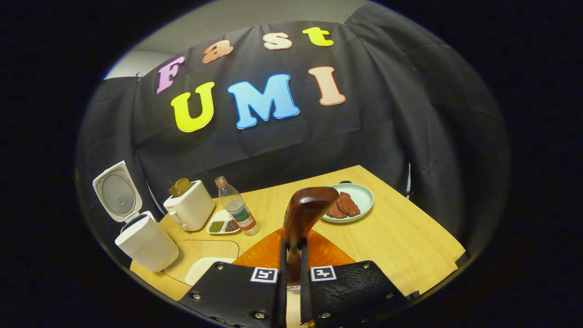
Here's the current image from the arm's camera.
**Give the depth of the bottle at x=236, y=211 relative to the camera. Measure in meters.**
0.355 m

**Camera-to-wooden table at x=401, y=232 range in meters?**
0.238 m

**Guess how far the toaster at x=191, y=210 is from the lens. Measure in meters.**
0.423 m

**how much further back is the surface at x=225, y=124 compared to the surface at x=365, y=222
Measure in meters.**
0.365 m

